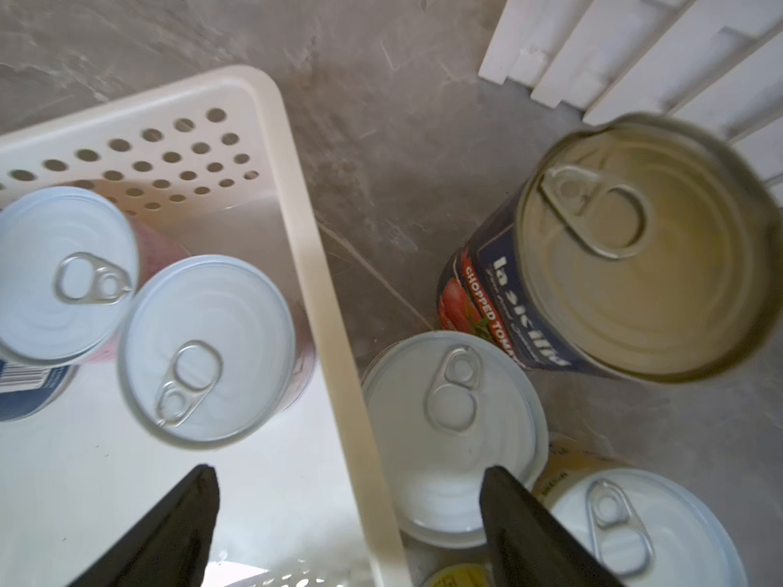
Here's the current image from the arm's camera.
Operator: From the wrist camera view, how far is the plain white-lidded can at (452,400) from the fingertips?
Robot: That's about 5.8cm.
Operator: From the fingertips, how far forward (along the gripper axis) is the dark tomato can at (625,270)?
Robot: 2.5cm or so.
Operator: What is the white basket at (224,198)'s position relative to the fingertips, in the tool frame?
Robot: Estimate: 7.6cm left, 4.7cm up and 14.6cm forward.
Operator: To line the hand up with the dark tomato can at (625,270), how far left or right, and how far up or down?
Robot: Move the gripper 7.9cm right and 5.2cm up.
